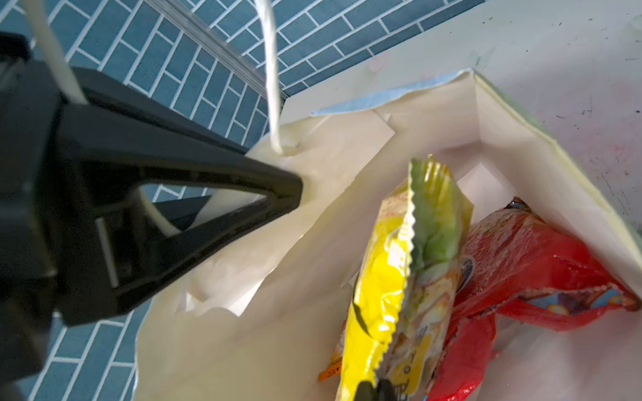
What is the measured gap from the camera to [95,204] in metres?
0.096

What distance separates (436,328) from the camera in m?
0.085

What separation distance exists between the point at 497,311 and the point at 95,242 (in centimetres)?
17.4

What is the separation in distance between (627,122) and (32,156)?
43.0 centimetres

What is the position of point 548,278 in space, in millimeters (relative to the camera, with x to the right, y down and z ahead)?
(116, 37, 143)

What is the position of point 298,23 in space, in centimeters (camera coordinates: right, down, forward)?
(-3.9, -34.6, 69.6)

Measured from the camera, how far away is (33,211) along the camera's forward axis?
7.3cm

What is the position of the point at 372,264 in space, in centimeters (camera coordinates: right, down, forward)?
(1.4, 1.6, 8.2)

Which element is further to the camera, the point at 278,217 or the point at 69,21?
the point at 69,21

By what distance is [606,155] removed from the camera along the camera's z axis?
283 millimetres

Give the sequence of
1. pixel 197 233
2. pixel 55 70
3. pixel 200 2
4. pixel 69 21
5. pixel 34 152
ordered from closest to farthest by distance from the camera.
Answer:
pixel 34 152
pixel 55 70
pixel 197 233
pixel 69 21
pixel 200 2

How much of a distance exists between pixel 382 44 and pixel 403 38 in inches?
1.92

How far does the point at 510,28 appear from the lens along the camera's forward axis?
0.436 m

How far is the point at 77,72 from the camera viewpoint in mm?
113

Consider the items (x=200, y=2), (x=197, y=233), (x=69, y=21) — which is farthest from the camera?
(x=200, y=2)

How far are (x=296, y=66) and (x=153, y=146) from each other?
770mm

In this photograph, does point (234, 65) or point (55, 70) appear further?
point (234, 65)

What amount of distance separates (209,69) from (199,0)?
13.1 centimetres

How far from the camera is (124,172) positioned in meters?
0.099

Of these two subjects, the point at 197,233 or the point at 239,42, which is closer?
the point at 197,233

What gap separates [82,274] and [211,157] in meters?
0.049

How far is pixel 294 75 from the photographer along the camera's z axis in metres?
0.843

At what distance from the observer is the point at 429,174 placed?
77mm
